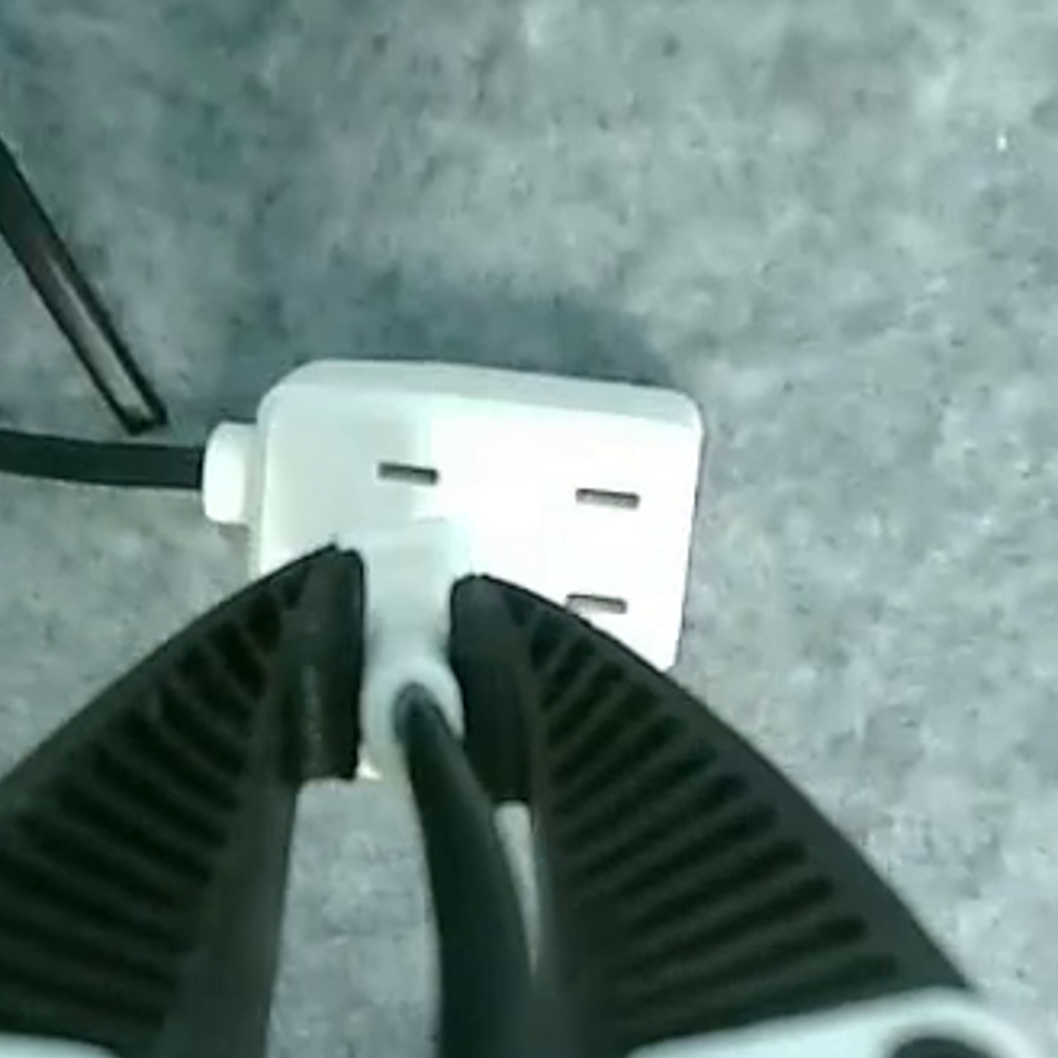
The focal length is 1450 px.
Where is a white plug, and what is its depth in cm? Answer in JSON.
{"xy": [564, 477], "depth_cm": 15.5}
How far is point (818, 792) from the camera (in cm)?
17.9
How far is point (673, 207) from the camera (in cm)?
16.6
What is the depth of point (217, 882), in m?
0.09
